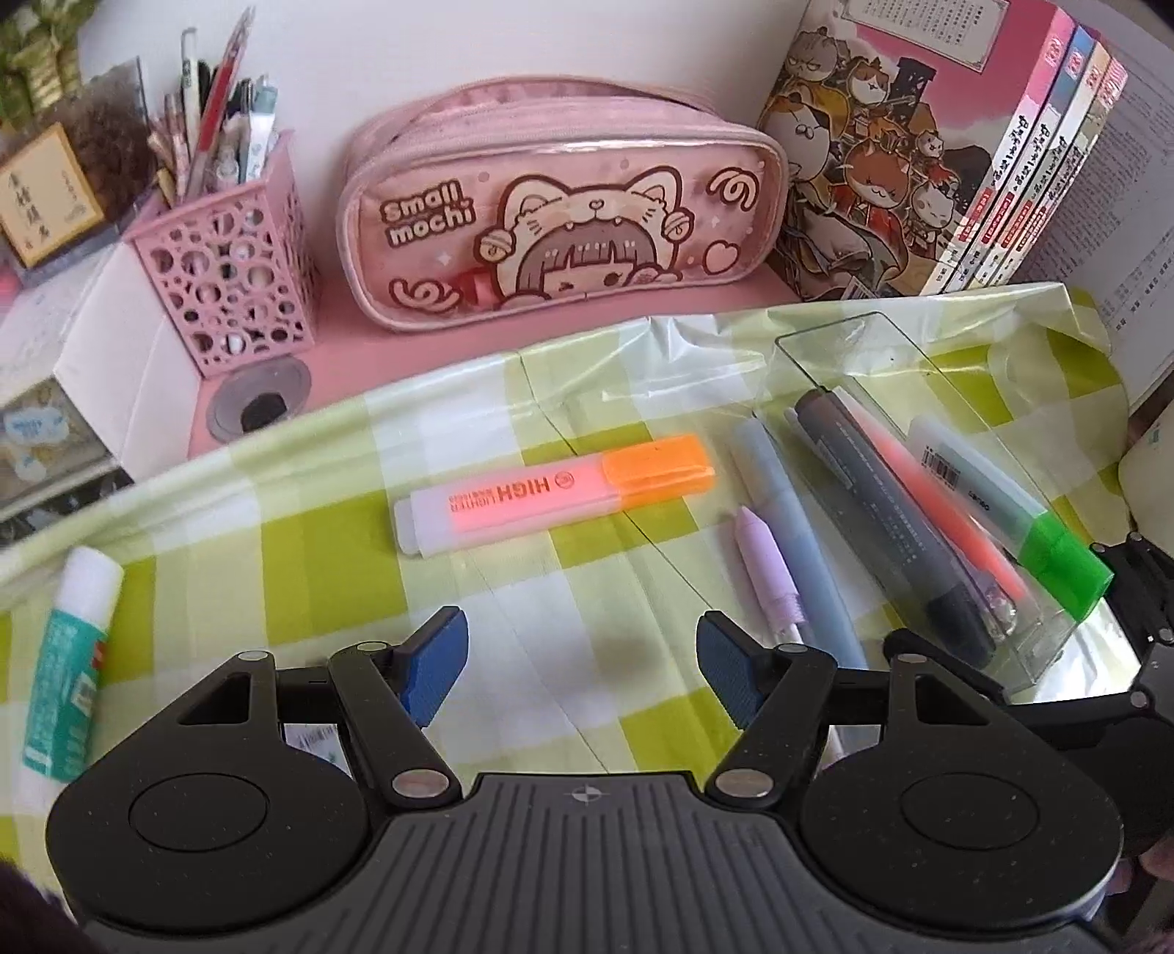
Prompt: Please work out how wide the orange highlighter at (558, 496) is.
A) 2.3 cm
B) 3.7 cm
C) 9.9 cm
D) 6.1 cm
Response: A) 2.3 cm

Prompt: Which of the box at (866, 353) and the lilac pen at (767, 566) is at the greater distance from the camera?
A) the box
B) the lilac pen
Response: A) the box

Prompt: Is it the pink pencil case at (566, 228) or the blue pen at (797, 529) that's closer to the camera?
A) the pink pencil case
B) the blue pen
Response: B) the blue pen

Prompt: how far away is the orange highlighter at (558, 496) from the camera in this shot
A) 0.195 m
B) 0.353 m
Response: A) 0.195 m

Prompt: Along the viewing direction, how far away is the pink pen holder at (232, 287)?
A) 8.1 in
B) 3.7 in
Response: A) 8.1 in

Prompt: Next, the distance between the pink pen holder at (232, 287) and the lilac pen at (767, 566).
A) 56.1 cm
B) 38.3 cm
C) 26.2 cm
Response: C) 26.2 cm

